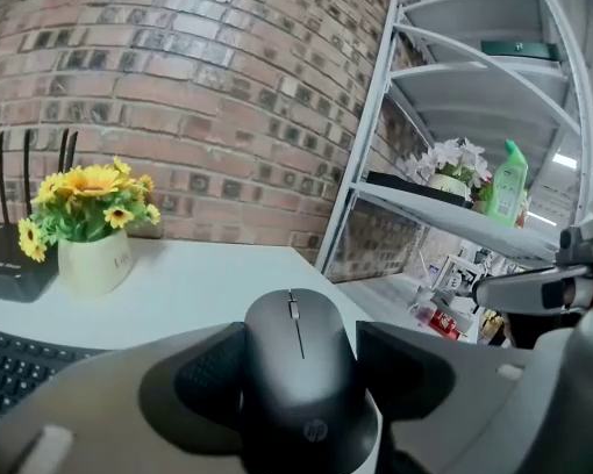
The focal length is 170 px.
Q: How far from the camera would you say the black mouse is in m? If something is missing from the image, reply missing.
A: The camera is 0.067m from the black mouse.
